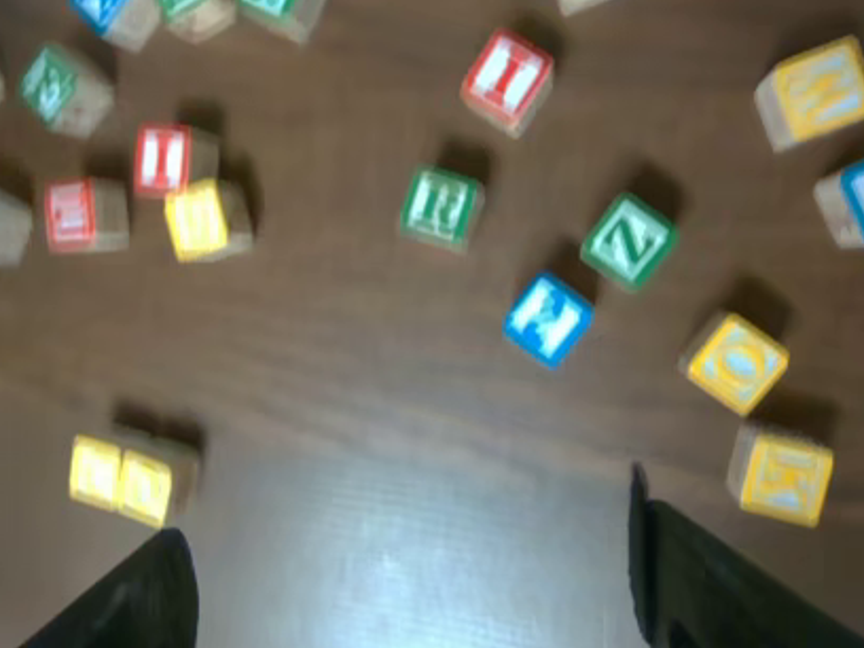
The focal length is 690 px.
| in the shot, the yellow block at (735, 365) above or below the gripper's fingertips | above |
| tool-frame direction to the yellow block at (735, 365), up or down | down |
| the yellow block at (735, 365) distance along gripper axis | 18 cm |
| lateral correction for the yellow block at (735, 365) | right 14 cm |
